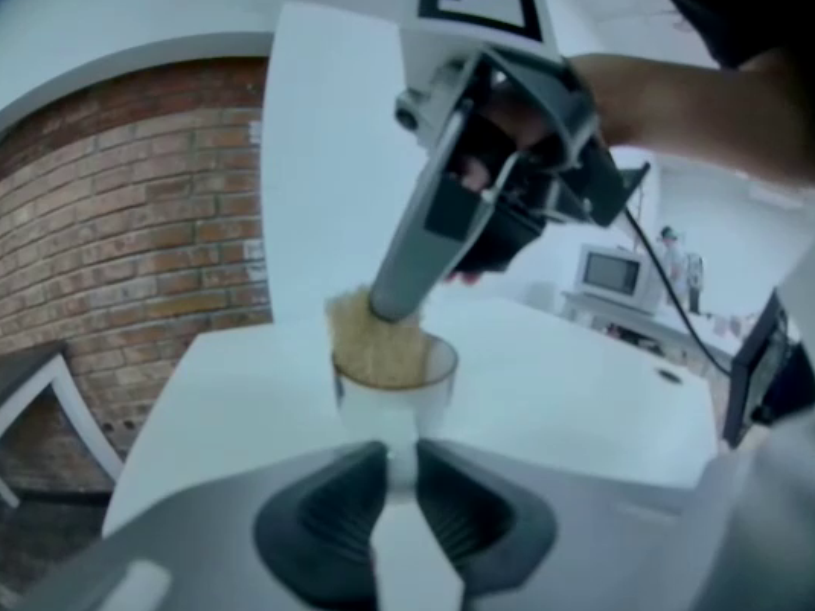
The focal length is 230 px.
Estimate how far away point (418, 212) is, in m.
0.09
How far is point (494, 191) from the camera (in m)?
0.08
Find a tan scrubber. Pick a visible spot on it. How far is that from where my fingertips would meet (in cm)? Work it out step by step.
Where the fingertips would meet: pixel (411, 431), depth ≈ 11.0 cm
Tan scrubber: pixel (380, 352), depth ≈ 12.8 cm
Forward = object depth - fingertip depth = 12.8 - 11.0 = 1.8 cm
Right of the fingertips ≈ -1.7 cm
Down from the fingertips ≈ -3.8 cm
Straight-line distance = √(forward² + right² + down²) = √(1.8² + (-1.7)² + (-3.8)²) = 4.5 cm
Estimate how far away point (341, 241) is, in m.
0.43
